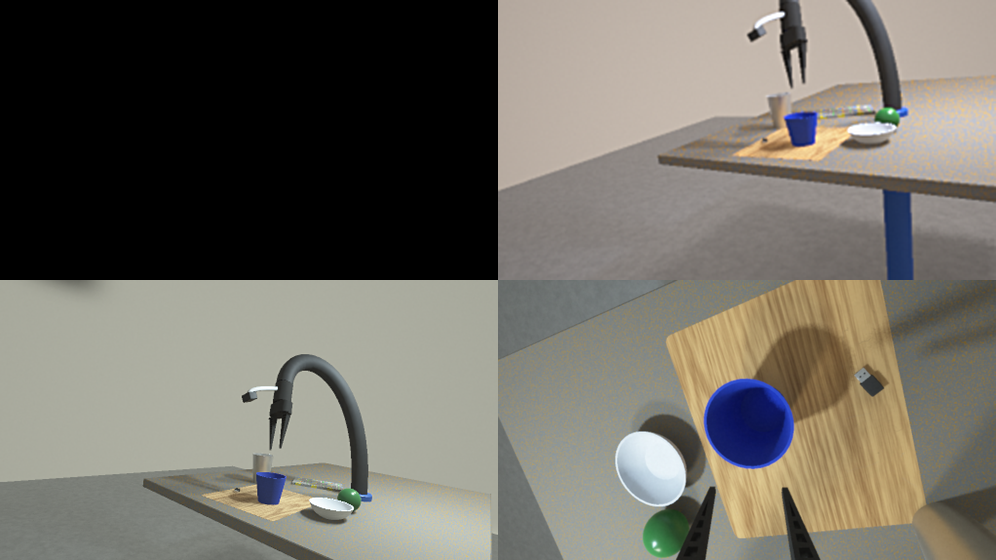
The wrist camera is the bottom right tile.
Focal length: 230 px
Input: How far does the camera sit from the ball at [665, 533]?
Output: 32.7 centimeters
Input: How far away does the bowl at [652, 468] sit from the point where this was shot?
Output: 37.2 centimeters
Input: Which is farther from the spot the photo was taken from, pixel [820, 331] or the cup at [748, 423]?
Output: the cup at [748, 423]
Input: how far is it the bowl at [652, 468] to the USB stick at [868, 382]
Output: 32.9 centimeters
Input: Is the USB stick at [868, 382] at less than 49 centimeters from the camera? Write 1 for yes and 0 for no.
Output: 1
Input: Depth of pixel [995, 483] from the viewer?
Output: 25.6 centimeters
Input: Please identify which of pixel [533, 299] and pixel [897, 559] is nearest the camera.
Output: pixel [897, 559]
